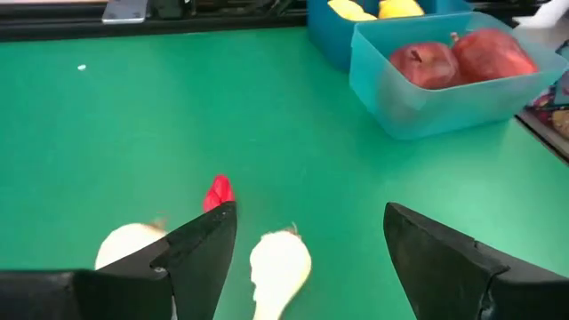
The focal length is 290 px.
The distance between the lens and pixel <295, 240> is 18 cm.
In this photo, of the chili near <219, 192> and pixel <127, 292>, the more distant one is the chili near <219, 192>.
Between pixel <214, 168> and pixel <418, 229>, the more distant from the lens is pixel <214, 168>.
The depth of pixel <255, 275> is 18 cm.
